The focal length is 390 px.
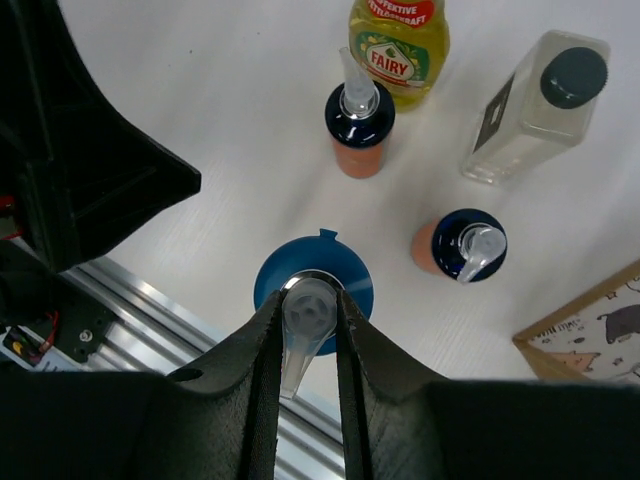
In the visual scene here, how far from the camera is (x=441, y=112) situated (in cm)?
42.4

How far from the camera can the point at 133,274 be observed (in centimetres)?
45.9

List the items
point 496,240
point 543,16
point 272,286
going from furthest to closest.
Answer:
point 543,16 → point 496,240 → point 272,286

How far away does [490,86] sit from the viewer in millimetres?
419

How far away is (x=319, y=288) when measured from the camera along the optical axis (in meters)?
0.140

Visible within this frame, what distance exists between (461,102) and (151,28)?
0.374m

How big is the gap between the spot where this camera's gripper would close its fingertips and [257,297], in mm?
38

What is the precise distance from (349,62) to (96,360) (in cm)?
43.4

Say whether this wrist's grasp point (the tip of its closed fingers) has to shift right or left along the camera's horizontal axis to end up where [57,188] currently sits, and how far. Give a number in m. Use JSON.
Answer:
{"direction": "left", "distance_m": 0.085}

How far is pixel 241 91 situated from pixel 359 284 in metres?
0.355

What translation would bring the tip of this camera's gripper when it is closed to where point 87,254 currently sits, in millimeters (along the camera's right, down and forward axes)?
(-93, -16, 12)

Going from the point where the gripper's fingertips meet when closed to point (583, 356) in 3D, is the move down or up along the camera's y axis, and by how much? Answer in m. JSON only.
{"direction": "down", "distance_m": 0.076}

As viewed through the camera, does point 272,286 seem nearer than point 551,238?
Yes

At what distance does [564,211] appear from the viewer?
0.407 m

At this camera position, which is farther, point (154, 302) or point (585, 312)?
point (154, 302)

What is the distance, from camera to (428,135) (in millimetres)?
425

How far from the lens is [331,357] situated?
429 mm

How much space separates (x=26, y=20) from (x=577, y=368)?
0.397 m

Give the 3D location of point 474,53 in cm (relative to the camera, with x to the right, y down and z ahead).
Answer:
(16.8, -20.6, 42.2)

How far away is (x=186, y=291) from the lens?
450mm

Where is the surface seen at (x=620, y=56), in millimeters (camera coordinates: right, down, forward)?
(314, -195, 406)

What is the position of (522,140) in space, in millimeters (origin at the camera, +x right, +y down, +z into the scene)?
(145, -73, 278)

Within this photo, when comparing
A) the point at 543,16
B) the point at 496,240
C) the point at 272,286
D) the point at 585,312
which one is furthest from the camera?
the point at 543,16

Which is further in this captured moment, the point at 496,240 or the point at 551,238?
the point at 551,238

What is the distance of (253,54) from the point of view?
0.450m

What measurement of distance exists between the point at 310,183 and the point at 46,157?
0.325 metres

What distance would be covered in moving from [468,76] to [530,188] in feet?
0.453
